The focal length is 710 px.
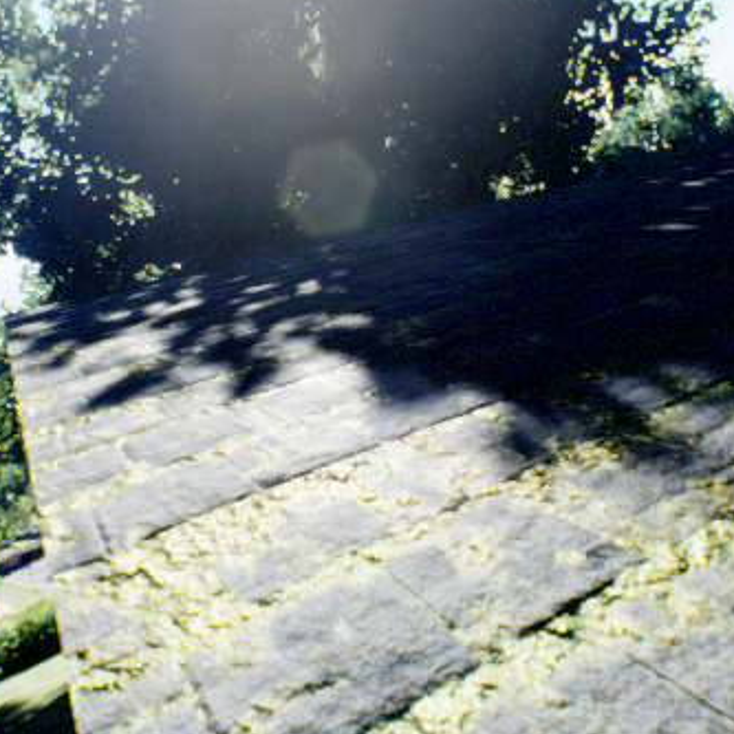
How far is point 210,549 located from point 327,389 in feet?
2.92

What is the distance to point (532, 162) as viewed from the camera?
26605mm

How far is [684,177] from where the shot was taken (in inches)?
262

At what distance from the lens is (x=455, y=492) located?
53.8 inches

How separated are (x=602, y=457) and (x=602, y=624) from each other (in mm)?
496

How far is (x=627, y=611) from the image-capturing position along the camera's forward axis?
96cm

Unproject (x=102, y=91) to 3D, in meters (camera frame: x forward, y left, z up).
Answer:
(20.99, 8.24, 8.61)

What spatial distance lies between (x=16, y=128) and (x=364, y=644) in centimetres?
2381

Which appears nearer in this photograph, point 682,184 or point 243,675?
point 243,675

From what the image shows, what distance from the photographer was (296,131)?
2100 centimetres

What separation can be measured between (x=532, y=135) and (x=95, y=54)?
15638 mm

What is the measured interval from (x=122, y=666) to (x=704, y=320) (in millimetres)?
1813

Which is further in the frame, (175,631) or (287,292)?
(287,292)

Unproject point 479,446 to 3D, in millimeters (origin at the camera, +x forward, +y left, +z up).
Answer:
(1549, -240, -162)

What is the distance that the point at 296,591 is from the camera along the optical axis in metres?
1.15

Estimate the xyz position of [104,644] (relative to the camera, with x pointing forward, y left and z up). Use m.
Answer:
(1.11, 0.40, -0.41)

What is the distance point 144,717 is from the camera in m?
0.94

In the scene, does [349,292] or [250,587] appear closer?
[250,587]

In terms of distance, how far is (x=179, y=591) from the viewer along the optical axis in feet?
3.98

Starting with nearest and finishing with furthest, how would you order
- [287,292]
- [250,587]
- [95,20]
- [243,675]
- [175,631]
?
[243,675], [175,631], [250,587], [287,292], [95,20]

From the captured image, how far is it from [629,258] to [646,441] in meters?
2.06

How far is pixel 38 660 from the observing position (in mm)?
22686

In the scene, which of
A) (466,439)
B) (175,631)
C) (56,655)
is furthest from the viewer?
(56,655)
